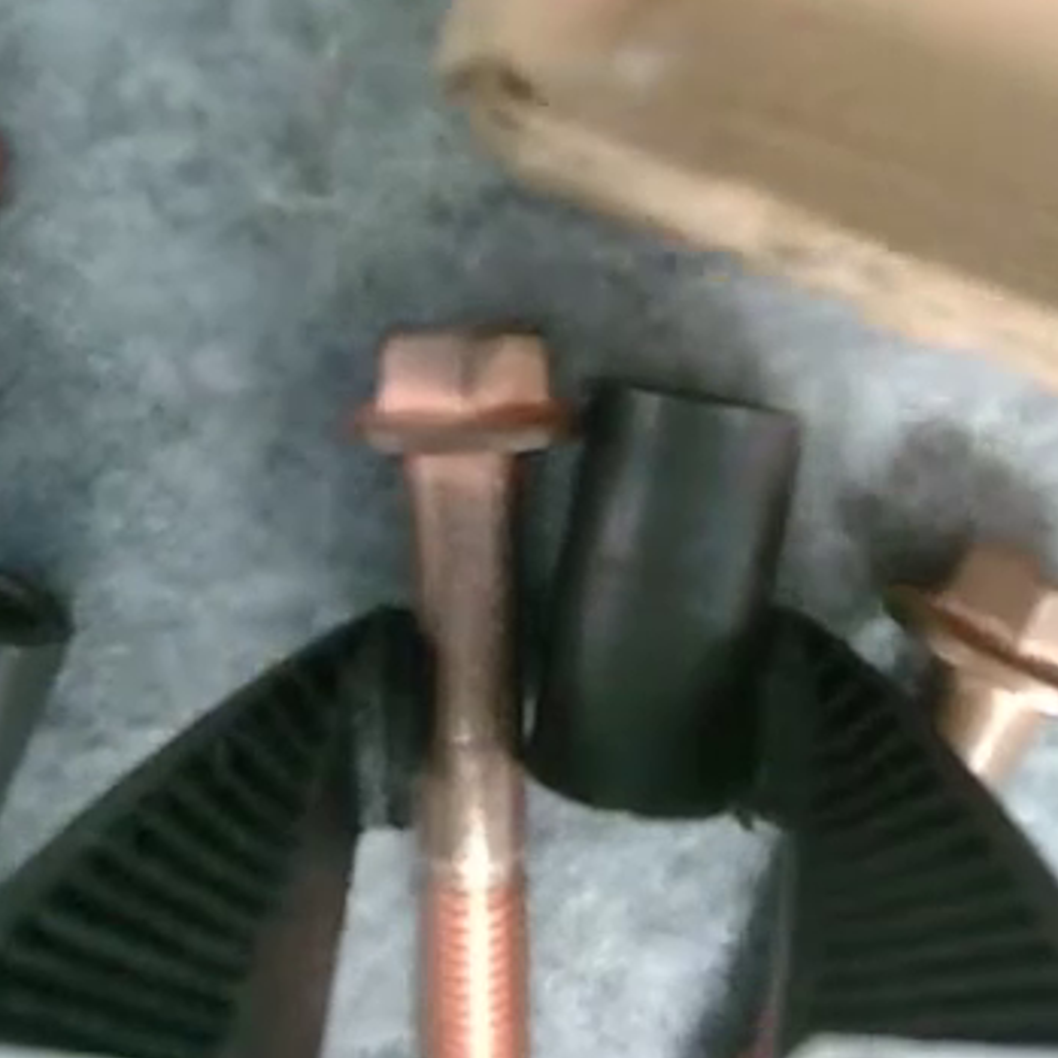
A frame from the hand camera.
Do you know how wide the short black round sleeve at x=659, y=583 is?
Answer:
About 18 mm.
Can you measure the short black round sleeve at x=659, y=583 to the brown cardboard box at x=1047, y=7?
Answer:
About 59 mm.
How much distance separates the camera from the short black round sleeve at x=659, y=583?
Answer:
About 110 mm.
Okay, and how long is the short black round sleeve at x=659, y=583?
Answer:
About 35 mm.
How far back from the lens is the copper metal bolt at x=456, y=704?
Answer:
About 117 mm.
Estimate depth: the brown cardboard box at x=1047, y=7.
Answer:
About 117 mm.
